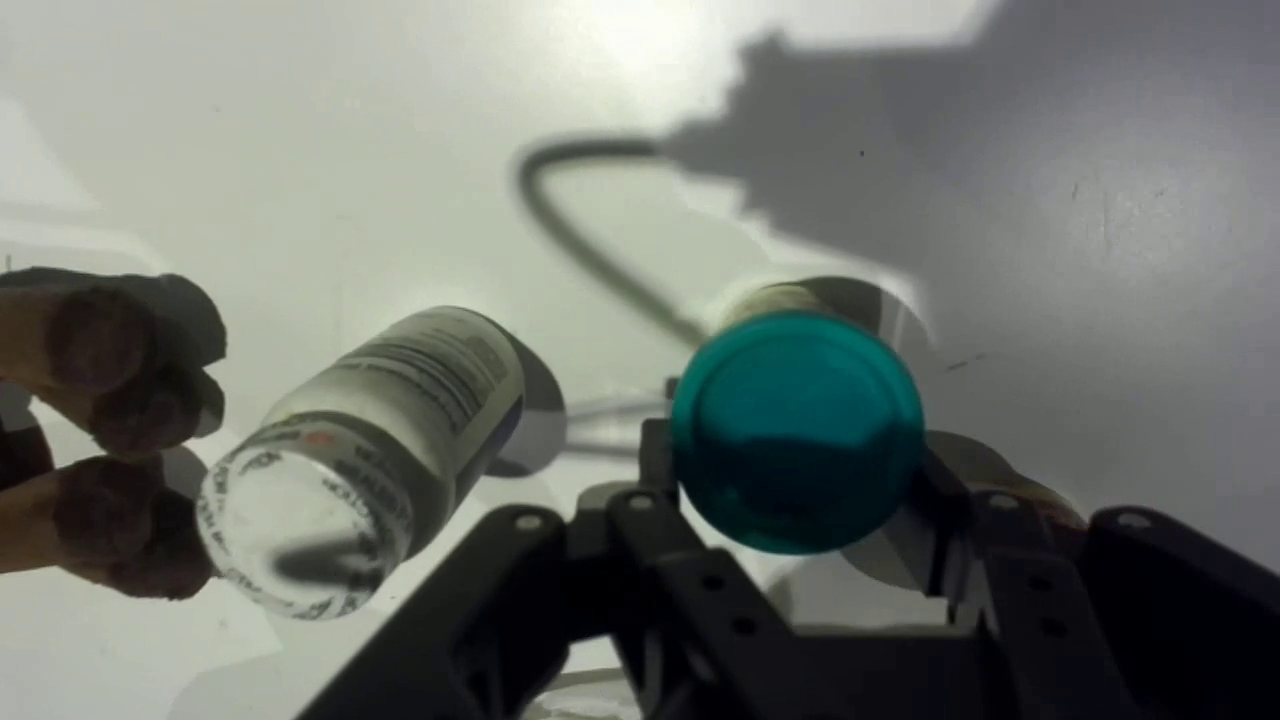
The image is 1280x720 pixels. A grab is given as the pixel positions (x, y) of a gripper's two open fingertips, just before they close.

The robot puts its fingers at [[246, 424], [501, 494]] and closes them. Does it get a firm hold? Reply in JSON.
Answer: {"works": true}

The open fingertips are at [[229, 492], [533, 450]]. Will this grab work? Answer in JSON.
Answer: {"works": true}

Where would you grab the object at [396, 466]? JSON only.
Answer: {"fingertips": [[260, 356], [476, 558]]}

